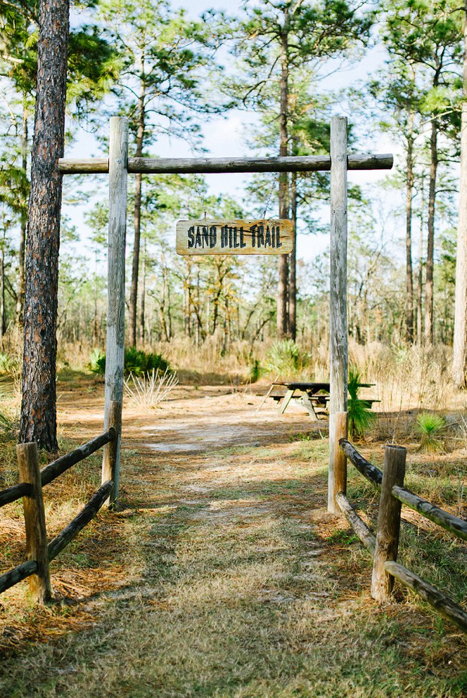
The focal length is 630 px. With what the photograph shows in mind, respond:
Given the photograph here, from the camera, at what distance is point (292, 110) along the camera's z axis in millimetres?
19103

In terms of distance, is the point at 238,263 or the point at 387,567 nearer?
the point at 387,567

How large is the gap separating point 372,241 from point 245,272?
5.88 metres

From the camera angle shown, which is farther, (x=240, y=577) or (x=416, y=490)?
(x=416, y=490)

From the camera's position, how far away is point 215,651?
114 inches

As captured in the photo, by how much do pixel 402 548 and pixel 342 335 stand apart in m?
1.63

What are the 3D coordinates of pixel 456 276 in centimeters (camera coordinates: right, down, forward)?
(415, -135, 1161)

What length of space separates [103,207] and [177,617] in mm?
25543

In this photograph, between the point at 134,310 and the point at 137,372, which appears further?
the point at 134,310

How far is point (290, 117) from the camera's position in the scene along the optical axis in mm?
17237

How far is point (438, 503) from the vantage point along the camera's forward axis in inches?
194

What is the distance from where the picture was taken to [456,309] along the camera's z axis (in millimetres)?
11894

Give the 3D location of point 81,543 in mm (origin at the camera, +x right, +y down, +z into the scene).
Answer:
(-1022, 1301, 4227)

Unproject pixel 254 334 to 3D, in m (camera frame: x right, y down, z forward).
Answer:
(1.07, -0.77, 32.25)

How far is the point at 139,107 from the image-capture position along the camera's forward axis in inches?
699

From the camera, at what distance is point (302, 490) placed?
5702mm

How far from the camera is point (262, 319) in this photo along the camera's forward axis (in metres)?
33.1

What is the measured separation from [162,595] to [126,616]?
0.28m

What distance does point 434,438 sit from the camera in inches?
274

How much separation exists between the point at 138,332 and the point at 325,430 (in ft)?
101

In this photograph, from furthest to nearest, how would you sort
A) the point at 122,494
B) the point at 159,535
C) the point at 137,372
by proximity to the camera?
the point at 137,372 → the point at 122,494 → the point at 159,535

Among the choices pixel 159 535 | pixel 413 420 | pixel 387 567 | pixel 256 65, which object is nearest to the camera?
pixel 387 567

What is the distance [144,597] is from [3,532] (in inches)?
53.5
